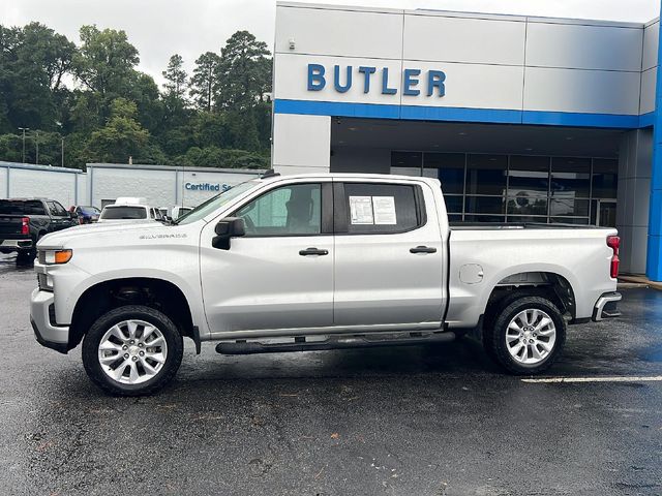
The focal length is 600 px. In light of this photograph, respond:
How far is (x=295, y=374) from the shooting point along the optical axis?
6180mm

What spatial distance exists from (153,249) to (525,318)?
3757 millimetres

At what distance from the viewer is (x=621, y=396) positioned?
561cm

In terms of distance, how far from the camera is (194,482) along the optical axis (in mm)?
3752

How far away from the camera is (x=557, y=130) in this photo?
1694 cm

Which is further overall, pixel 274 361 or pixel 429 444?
pixel 274 361

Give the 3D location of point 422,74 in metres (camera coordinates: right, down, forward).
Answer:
(2.25, -4.25, 14.79)

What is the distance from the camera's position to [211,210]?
5.74 meters

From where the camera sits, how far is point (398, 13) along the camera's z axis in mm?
14445

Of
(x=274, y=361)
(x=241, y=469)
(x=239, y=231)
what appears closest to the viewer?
(x=241, y=469)

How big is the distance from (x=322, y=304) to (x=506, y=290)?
2.10 metres

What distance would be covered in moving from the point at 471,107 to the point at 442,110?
29.0 inches

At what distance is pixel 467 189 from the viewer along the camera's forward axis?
917 inches

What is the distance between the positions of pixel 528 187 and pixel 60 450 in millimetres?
21975

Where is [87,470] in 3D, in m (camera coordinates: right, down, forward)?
(-1.57, 1.43, 3.88)

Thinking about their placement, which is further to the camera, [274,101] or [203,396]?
[274,101]

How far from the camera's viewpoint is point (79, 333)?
216 inches

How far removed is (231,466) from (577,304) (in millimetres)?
4103

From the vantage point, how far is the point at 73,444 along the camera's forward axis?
4277 mm

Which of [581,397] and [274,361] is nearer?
[581,397]

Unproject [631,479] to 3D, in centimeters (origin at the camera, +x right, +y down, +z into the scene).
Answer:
(193, 149, 387)

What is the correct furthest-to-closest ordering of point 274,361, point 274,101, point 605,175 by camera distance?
point 605,175
point 274,101
point 274,361

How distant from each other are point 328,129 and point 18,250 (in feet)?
30.3
